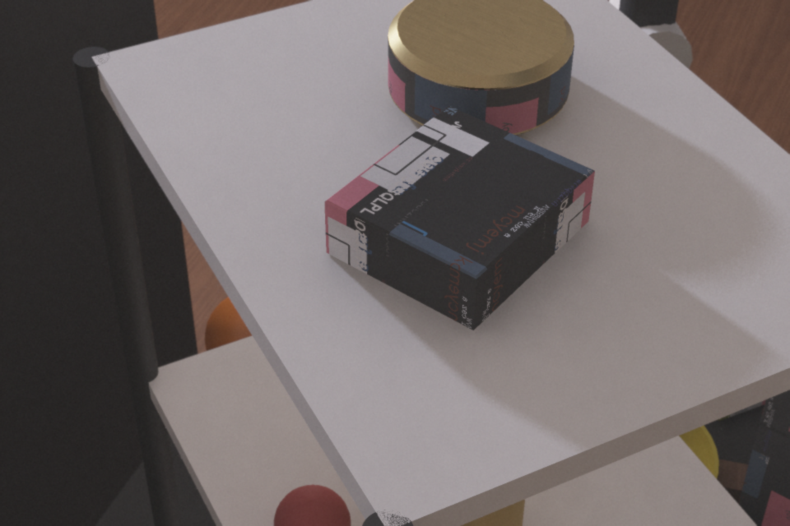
I want to know how far the point at 532,211 is from the camera. Use a full sentence. From the lens, the point at 532,211 is about 21.7 inches away.
Tell me the distance between the camera and the box near 458,214. Use a full sentence. Relative to the camera, the box near 458,214 sits at a depth of 21.6 inches.
What's the distance to the can near 480,61 from the camera position? Use a full sentence. The can near 480,61 has a depth from the camera of 24.4 inches.
From this vantage point, how far off is the point at 744,452? Use a full sentence. The camera depth at the point at 744,452 is 43.0 inches.
